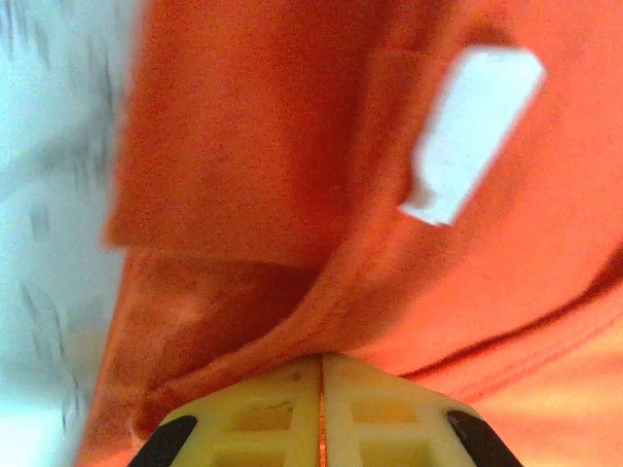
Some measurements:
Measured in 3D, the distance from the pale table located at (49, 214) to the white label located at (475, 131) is 83 mm.
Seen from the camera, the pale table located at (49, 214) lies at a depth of 70 mm.
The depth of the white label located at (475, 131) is 74 mm.
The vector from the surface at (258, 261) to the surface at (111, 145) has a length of 34 mm.
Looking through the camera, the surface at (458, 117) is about 72 mm away.
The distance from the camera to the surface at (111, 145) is 68 mm.
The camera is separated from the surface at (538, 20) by 69 mm.
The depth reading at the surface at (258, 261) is 76 mm.
